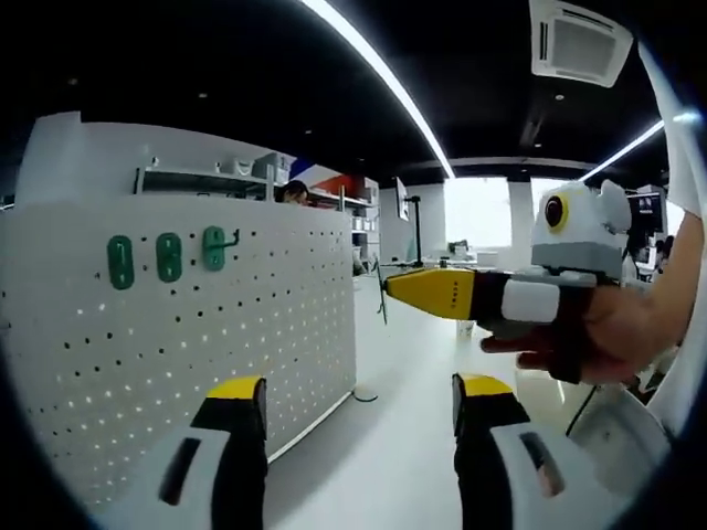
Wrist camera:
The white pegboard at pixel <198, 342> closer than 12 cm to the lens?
no
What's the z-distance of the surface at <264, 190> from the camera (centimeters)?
approx. 284.2 cm
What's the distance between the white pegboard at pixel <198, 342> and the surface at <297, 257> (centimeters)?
approx. 17.5 cm
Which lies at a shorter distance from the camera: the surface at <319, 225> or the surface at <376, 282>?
the surface at <319, 225>
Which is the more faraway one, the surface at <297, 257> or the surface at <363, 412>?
the surface at <363, 412>
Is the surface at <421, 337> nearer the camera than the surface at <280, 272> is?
no
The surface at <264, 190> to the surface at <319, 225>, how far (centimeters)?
approx. 293.0 cm
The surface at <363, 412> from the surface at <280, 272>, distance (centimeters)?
approx. 31.2 cm
